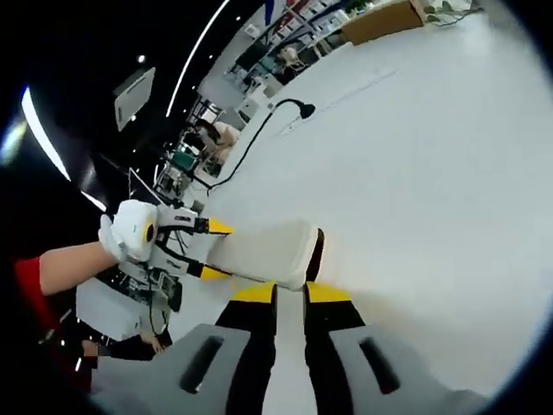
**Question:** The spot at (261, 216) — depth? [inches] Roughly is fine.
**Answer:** 11 in.

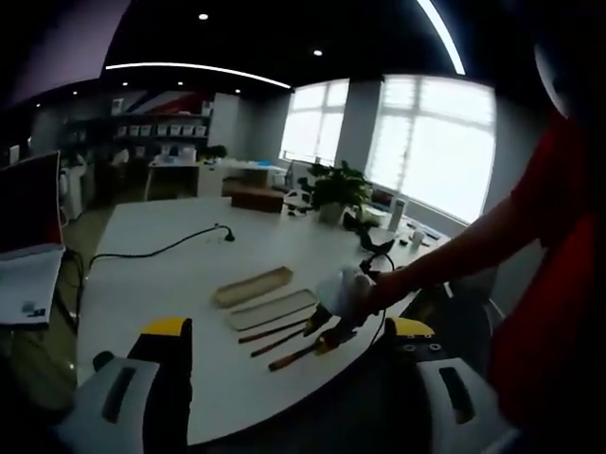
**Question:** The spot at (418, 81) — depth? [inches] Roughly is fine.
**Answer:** 74 in.

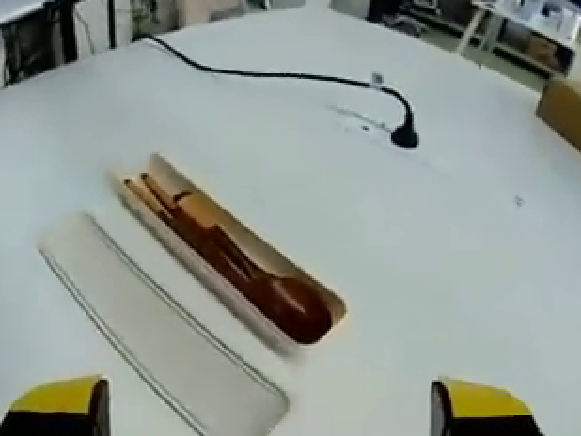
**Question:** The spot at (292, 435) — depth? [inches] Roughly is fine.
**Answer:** 8 in.

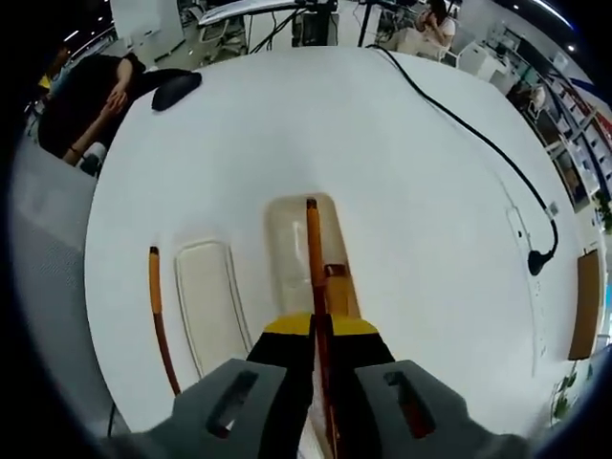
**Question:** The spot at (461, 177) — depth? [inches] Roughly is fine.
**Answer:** 8 in.

